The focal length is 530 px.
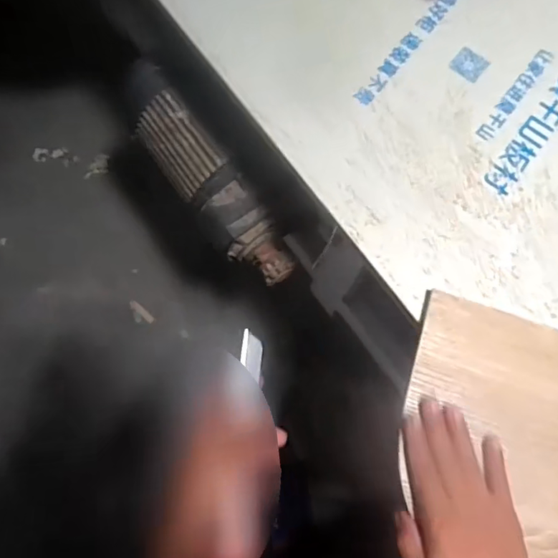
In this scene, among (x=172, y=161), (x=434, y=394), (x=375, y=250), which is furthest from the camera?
(x=172, y=161)

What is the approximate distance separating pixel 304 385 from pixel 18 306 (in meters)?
0.792

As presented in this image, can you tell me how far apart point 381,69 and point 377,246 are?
0.201 meters

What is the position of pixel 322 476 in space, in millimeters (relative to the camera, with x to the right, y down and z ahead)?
(94, 427, 1164)

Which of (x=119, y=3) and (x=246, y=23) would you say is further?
(x=119, y=3)

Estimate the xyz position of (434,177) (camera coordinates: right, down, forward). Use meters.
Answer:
(0.157, -0.103, 0.533)

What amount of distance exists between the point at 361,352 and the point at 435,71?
2.408ft

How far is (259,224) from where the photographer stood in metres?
0.724

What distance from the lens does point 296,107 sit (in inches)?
21.62

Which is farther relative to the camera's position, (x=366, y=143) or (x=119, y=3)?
(x=119, y=3)

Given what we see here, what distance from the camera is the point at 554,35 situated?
1.905 ft

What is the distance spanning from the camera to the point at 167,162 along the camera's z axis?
753mm

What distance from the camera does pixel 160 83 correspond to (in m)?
0.763

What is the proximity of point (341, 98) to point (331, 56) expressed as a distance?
5.6 centimetres

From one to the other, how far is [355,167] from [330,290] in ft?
1.969

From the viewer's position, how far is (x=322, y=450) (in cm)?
118.0

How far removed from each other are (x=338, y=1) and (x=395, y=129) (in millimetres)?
175

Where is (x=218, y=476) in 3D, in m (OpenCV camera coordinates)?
(-0.048, 0.155, 0.420)

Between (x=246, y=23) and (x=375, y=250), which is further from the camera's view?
(x=246, y=23)

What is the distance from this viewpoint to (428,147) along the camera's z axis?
0.541 metres

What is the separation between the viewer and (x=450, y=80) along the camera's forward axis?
1.845ft

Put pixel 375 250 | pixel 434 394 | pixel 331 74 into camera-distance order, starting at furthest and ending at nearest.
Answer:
pixel 331 74 → pixel 375 250 → pixel 434 394

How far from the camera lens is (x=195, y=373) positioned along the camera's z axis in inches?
48.82
